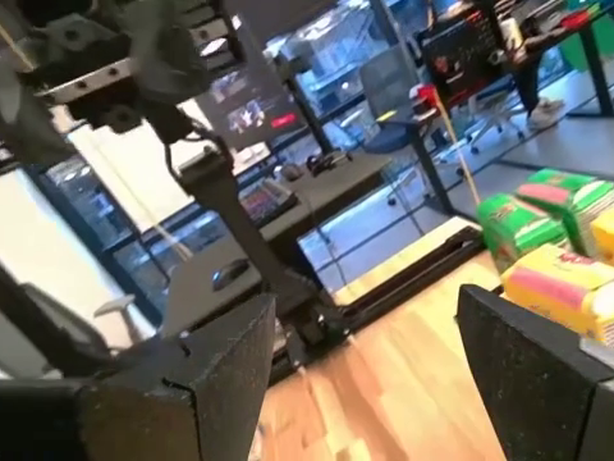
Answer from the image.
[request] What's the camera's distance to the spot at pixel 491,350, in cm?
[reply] 8.4
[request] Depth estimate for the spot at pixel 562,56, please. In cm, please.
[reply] 365.4
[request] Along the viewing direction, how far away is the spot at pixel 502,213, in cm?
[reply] 32.4
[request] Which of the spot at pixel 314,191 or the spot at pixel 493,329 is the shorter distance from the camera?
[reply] spot at pixel 493,329
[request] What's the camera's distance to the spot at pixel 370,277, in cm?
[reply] 93.8
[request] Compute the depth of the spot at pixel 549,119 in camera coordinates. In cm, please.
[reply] 332.2
